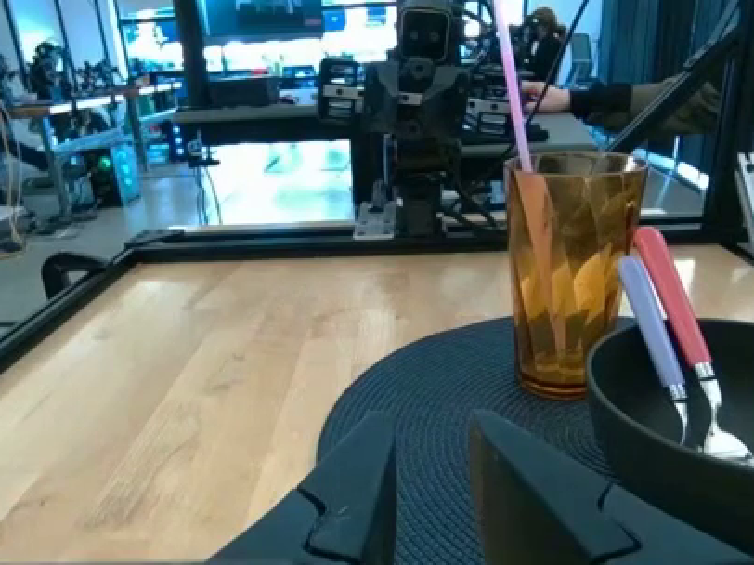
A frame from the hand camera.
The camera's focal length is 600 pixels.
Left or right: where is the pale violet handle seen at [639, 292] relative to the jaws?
Right!
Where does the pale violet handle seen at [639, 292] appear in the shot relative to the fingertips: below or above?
The pale violet handle seen at [639, 292] appears above the fingertips in the shot.
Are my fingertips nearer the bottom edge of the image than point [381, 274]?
Yes.
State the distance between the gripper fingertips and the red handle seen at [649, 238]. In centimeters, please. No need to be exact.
It's 32cm.
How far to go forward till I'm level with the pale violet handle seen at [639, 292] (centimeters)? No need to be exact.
Something like 24cm.
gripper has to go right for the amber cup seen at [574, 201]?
Yes
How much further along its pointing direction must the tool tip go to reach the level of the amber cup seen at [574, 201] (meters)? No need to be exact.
Close to 0.28m.
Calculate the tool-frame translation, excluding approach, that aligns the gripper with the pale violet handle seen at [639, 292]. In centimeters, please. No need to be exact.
Move 15cm to the right and 5cm down.
